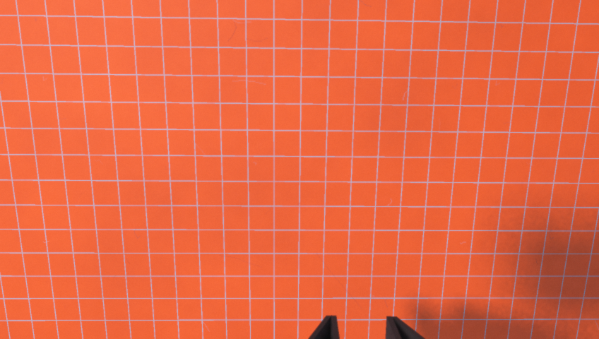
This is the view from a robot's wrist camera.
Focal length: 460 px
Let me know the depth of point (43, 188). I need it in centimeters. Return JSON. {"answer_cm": 22.3}
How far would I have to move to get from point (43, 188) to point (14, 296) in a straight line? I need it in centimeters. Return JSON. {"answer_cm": 6.2}
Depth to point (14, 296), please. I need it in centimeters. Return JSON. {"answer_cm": 23.6}
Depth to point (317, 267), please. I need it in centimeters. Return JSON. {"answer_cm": 23.6}
